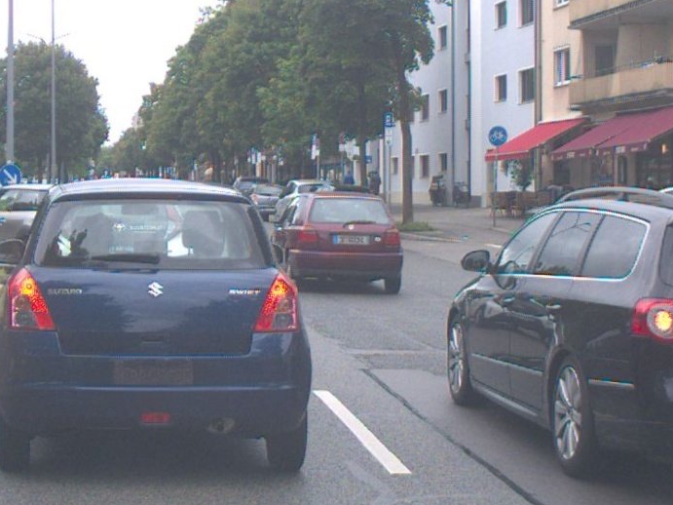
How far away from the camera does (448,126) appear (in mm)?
75047

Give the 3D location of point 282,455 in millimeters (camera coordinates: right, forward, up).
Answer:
(-291, 8466, -1029)

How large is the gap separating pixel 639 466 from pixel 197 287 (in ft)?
7.43

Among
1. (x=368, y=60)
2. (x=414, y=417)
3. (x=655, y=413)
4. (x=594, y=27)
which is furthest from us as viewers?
(x=594, y=27)

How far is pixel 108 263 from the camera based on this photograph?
25.8 feet

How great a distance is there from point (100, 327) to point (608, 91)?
45.7 m

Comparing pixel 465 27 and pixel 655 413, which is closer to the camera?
pixel 655 413

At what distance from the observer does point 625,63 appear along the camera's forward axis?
5148 cm

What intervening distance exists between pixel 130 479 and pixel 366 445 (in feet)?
6.46

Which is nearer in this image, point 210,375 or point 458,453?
point 210,375

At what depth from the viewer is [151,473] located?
7.88 meters

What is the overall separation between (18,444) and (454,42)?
6716cm

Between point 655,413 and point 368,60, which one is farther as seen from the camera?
point 368,60

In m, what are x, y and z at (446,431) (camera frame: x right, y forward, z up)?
(0.66, 9.89, -1.04)

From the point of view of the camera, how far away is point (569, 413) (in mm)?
8857

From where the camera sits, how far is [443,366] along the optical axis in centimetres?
1334

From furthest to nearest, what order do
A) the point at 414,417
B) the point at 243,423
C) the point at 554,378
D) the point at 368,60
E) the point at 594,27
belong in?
the point at 594,27 → the point at 368,60 → the point at 414,417 → the point at 554,378 → the point at 243,423

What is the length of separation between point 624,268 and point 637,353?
1.91 ft

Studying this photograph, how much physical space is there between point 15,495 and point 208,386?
107 centimetres

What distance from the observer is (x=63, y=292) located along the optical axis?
784cm

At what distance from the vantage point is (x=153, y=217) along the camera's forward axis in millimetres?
7905

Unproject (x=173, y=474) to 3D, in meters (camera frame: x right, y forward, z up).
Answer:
(-0.83, 8.01, -1.07)

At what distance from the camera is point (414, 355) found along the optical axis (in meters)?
14.3
